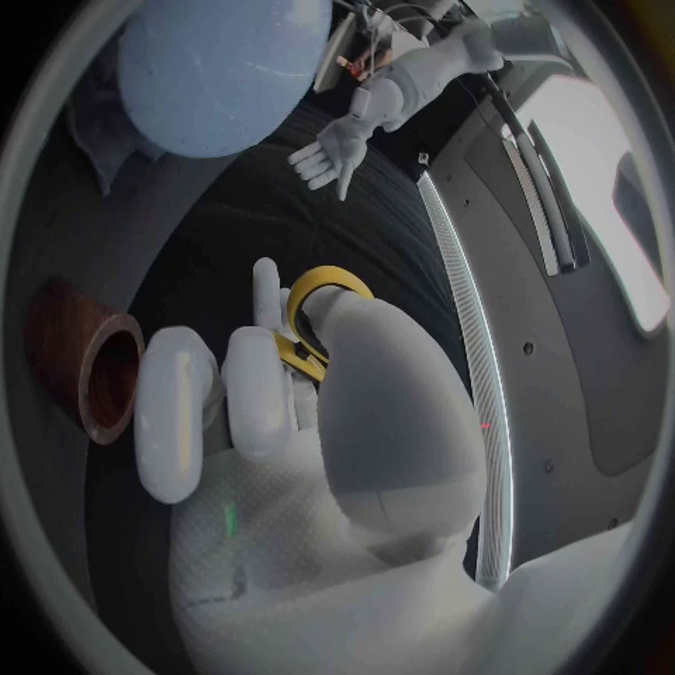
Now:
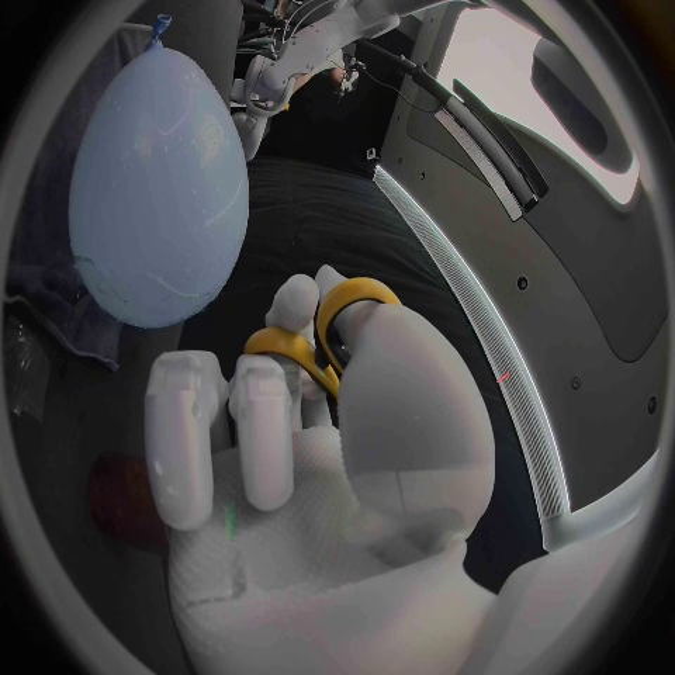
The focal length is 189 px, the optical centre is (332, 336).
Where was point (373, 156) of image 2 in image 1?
[424, 162]
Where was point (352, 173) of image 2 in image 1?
[399, 167]
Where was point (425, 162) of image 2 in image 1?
[472, 192]
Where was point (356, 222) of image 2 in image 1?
[389, 212]
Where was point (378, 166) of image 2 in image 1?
[426, 174]
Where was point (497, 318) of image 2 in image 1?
[494, 369]
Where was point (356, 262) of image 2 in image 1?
[381, 248]
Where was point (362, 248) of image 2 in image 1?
[388, 237]
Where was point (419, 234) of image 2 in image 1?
[445, 255]
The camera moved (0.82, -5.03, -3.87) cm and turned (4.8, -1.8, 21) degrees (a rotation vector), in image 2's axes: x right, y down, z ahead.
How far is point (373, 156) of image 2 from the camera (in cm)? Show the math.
In image 1: (424, 162)
Lens distortion: too large to triangulate
Depth ~ 210.8 cm
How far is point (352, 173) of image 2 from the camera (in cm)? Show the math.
In image 1: (399, 167)
Lens distortion: too large to triangulate
Depth ~ 219.8 cm
